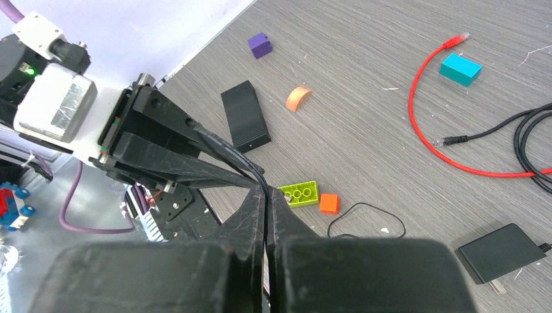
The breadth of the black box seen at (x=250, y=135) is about 6.9 cm.
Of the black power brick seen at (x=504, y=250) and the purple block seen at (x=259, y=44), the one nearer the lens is the black power brick.
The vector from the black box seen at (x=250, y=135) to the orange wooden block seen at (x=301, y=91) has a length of 12.6 cm.
